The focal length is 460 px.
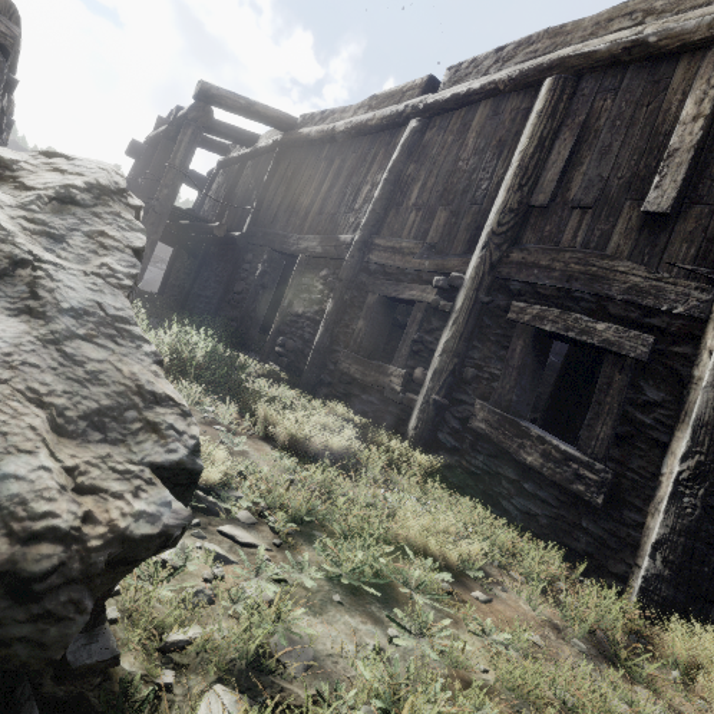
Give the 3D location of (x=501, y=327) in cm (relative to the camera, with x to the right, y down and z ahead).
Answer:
(154, -32, 514)

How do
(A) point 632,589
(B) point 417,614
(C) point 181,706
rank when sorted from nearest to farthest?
(C) point 181,706 < (B) point 417,614 < (A) point 632,589

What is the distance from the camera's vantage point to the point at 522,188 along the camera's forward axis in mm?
5384

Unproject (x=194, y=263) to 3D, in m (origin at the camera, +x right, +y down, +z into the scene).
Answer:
(-4.93, -2.84, 13.42)

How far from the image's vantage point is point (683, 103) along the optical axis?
447 cm

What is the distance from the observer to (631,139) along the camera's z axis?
4730 millimetres

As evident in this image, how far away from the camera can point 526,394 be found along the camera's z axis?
16.1ft

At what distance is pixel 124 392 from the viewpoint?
113cm

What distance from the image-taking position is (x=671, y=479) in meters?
3.59

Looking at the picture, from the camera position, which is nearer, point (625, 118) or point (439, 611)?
point (439, 611)

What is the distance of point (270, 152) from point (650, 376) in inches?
409

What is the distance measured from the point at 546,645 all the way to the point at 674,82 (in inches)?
198

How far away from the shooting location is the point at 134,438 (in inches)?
42.1

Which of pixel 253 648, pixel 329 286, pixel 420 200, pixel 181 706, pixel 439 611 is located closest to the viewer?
pixel 181 706

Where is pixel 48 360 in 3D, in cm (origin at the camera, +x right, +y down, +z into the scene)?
(-75, 1, 105)

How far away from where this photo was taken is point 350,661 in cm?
171

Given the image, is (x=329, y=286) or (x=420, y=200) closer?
(x=420, y=200)

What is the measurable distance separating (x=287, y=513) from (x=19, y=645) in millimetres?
1952

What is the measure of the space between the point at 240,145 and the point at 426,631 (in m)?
14.5

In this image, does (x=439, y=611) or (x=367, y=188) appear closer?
(x=439, y=611)

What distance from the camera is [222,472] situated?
257 centimetres

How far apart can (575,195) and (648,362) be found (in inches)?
76.2

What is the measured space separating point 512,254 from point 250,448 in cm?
358
